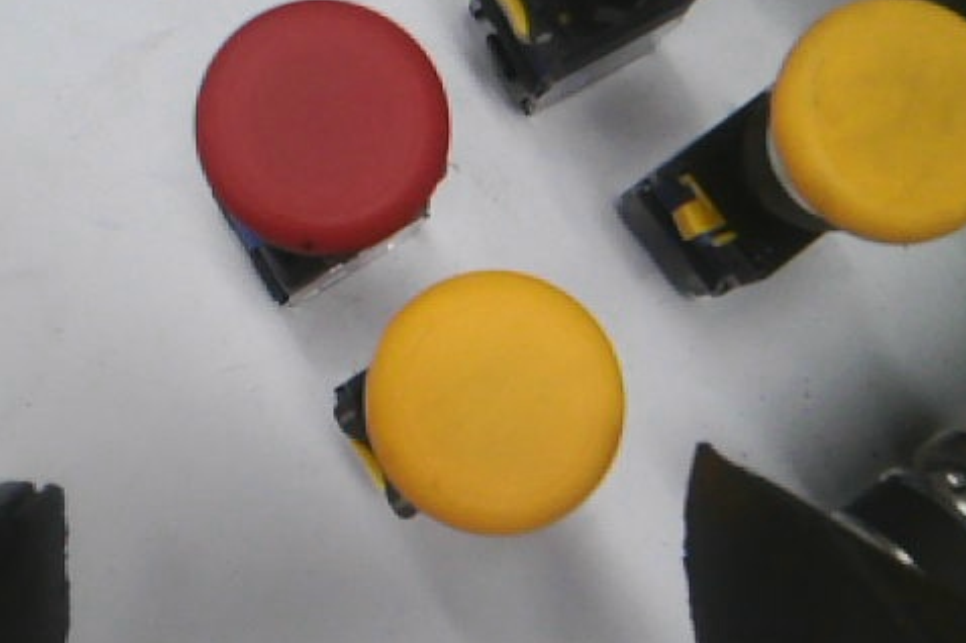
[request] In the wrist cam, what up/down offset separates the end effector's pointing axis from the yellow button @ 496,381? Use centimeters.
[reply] From the hand camera's perspective, the yellow button @ 496,381 is offset from the gripper centerline by 1.3 cm up.
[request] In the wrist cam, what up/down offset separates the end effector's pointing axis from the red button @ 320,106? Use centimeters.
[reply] From the hand camera's perspective, the red button @ 320,106 is offset from the gripper centerline by 4.9 cm up.
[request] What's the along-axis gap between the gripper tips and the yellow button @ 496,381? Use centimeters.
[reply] The gripper's remaining advance to be level with the yellow button @ 496,381 is 3.4 cm.
